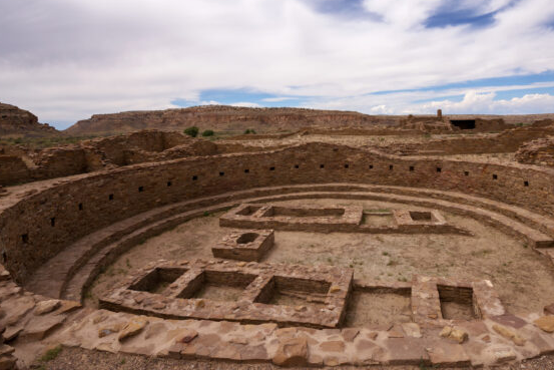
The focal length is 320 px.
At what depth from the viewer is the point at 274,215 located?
1411 centimetres

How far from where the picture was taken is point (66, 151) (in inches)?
613

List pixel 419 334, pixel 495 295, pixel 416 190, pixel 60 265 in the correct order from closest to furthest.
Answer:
pixel 419 334
pixel 495 295
pixel 60 265
pixel 416 190

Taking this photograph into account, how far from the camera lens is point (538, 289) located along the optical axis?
7430 mm

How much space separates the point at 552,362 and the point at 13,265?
10988 mm

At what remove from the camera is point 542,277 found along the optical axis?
793cm

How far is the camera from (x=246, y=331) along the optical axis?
4.61m

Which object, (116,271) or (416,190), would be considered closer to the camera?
(116,271)

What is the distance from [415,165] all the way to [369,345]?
12.6m

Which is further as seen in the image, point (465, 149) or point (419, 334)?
point (465, 149)

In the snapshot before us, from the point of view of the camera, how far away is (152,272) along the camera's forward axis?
9.26m

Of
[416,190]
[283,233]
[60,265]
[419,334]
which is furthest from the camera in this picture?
[416,190]

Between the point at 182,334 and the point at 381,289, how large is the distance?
509cm

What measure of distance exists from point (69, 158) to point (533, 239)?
61.7 feet

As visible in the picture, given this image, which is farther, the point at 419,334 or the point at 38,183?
the point at 38,183

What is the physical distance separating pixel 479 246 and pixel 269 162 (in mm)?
10467

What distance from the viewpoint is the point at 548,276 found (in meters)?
7.94

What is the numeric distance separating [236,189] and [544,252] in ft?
42.7

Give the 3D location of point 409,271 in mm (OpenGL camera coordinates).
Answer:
(3807, -2449, -8762)

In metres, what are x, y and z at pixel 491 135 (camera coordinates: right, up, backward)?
(14.22, 3.24, -19.23)

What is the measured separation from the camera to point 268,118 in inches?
2862

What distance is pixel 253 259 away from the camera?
10290mm

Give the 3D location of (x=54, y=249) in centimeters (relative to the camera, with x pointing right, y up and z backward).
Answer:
(-675, -194, -1081)
